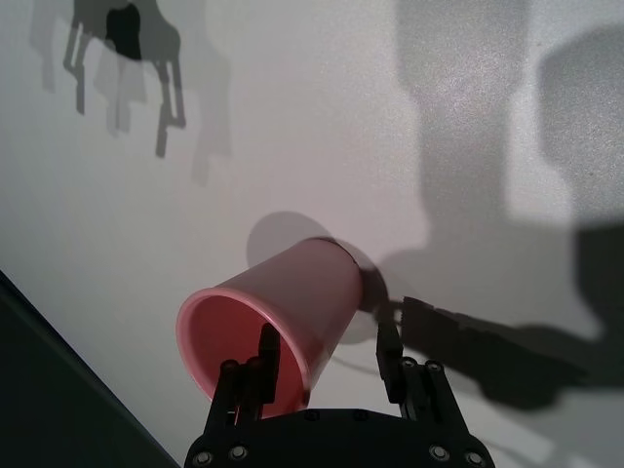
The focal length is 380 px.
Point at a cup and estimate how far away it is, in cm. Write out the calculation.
Location: (293, 303)
Opposite edges: (248, 269), (309, 393)
Size in pixels = √((309 - 248)² + (393 - 269)²) = 138 px
Physical size ≈ 5.8 cm
Distance = focal length × physical size / size in pixels = 380 × 5.8 / 138 = 16.0 cm
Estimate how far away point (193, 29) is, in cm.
21.4
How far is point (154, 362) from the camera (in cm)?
34.4
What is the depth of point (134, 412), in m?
0.40
